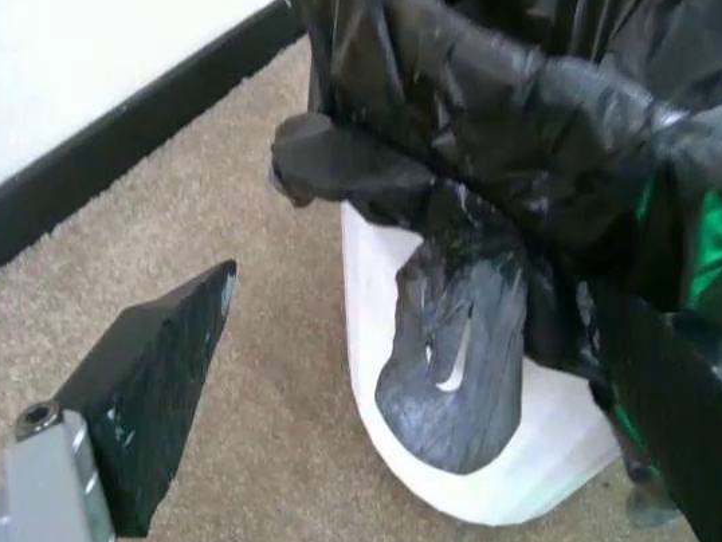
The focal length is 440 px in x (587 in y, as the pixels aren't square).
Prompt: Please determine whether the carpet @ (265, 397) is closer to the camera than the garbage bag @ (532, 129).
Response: no

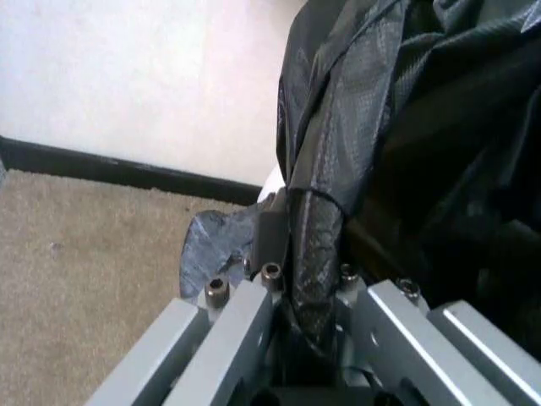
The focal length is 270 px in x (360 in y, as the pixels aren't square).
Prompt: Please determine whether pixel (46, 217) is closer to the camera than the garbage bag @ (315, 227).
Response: no

